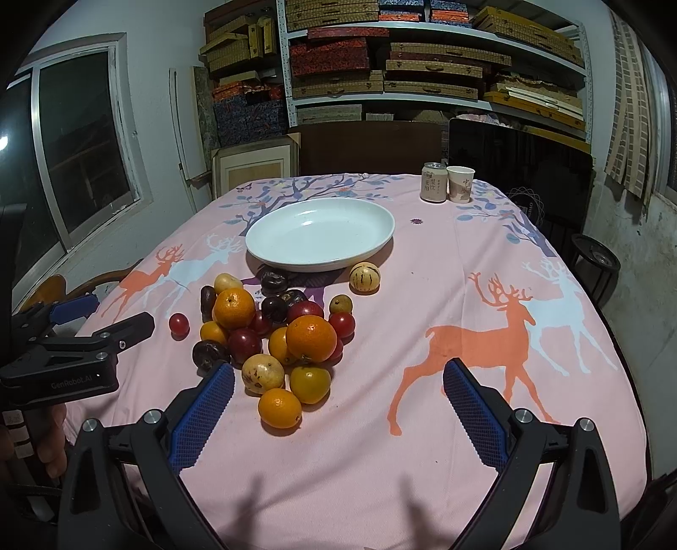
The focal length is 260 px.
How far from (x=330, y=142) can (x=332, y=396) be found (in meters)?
1.472

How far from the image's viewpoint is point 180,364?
263 mm

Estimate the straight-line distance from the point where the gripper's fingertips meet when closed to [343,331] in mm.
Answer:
141

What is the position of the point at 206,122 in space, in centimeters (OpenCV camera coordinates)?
(-93.8, -116.4, 136.9)

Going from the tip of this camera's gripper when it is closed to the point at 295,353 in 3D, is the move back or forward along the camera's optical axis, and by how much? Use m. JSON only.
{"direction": "forward", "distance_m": 0.092}

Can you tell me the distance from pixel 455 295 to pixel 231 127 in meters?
1.858

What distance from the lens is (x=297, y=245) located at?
44.3 cm

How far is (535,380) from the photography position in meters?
0.205

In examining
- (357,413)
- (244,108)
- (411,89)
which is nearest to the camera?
(357,413)

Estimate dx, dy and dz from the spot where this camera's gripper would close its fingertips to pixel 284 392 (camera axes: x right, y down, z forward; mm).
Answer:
(-48, 52, 76)

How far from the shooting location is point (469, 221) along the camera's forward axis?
1.597ft

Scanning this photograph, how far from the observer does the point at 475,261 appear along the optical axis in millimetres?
370

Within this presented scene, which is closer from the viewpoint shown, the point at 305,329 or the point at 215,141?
the point at 305,329

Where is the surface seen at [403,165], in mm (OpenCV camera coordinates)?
(360, -701, 1335)

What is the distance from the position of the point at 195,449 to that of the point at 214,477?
154 millimetres

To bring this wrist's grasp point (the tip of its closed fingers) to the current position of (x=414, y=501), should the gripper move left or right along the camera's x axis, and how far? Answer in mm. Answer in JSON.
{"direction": "right", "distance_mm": 55}

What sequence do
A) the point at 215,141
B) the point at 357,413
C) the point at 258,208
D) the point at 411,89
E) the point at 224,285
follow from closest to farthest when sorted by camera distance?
the point at 357,413 → the point at 224,285 → the point at 258,208 → the point at 411,89 → the point at 215,141

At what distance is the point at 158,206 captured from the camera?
3.995ft

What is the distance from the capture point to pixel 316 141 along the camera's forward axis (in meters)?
1.358

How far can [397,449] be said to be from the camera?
18.0 centimetres

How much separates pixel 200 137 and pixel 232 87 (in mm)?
420

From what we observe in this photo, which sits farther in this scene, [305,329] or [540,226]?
[540,226]

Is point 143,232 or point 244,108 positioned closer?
point 143,232

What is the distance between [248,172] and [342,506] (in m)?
1.711

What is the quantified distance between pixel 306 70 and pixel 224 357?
1482 millimetres

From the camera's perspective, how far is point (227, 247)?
0.472 meters

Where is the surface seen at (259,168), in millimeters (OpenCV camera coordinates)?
(-508, -749, 1452)
